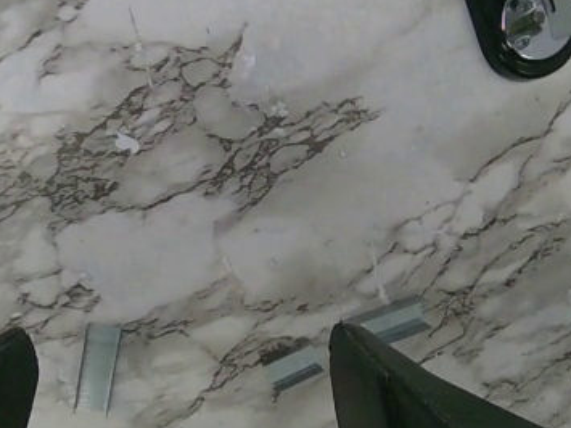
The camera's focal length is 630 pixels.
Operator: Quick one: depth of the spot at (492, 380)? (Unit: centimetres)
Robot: I'd say 26.9 cm.
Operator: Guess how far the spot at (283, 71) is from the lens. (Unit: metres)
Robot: It's about 0.229 m away.
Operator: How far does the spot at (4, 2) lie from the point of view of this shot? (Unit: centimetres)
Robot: It's roughly 20.3 cm from the lens.
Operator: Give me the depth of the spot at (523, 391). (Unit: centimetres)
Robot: I'd estimate 27.3 cm.
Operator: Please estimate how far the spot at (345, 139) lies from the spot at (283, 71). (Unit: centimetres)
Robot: Straight line: 3.3 cm.
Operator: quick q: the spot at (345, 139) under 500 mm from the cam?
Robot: Yes.
